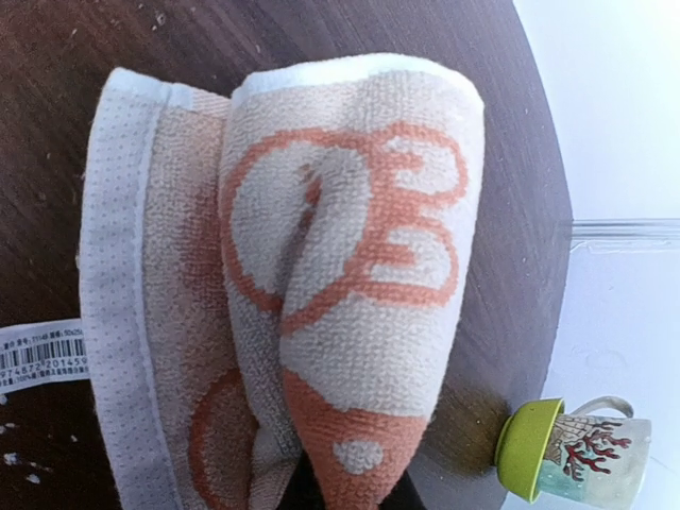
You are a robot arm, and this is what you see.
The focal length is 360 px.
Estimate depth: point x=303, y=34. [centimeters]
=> It's 12.3 cm away.
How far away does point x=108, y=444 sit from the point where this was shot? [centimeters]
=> Its depth is about 7.1 cm.
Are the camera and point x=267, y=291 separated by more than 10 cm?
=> nope
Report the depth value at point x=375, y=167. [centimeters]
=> 6.4 cm or so.
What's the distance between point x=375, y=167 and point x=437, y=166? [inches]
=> Around 0.5 in, point to point.
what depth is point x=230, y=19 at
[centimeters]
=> 10.0 cm.
